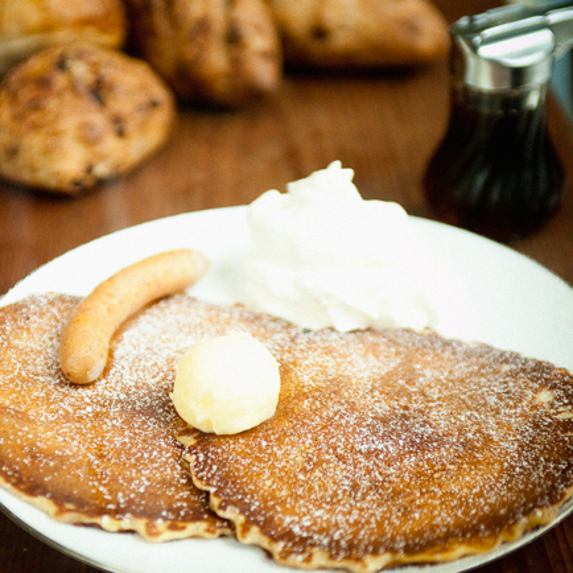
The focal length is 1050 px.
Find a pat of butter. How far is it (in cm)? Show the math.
Pixel: (226, 384)
Edges: (173, 404), (277, 365)
Size in pixels = √((277 − 173)² + (404 − 365)²) = 111 px
Actual size ≈ 4.3 cm
Depth = focal length × actual size ÷ size in pixels = 1050 × 4.3 ÷ 111 = 40.7 cm
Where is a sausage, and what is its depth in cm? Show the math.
Pixel: (120, 308)
Edges: (61, 362), (193, 250)
Size in pixels = √((193 − 61)² + (362 − 250)²) = 173 px
Actual size ≈ 7.5 cm
Depth = focal length × actual size ÷ size in pixels = 1050 × 7.5 ÷ 173 = 45.5 cm
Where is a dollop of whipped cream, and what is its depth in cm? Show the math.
Pixel: (336, 256)
Edges: (248, 218), (432, 309)
Size in pixels = √((432 − 248)² + (309 − 218)²) = 205 px
Actual size ≈ 9.1 cm
Depth = focal length × actual size ÷ size in pixels = 1050 × 9.1 ÷ 205 = 46.6 cm
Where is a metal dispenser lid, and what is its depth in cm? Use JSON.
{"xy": [516, 44], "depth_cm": 48.5}
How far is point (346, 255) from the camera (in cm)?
46.6
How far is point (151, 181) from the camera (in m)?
0.621
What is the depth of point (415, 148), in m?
0.629
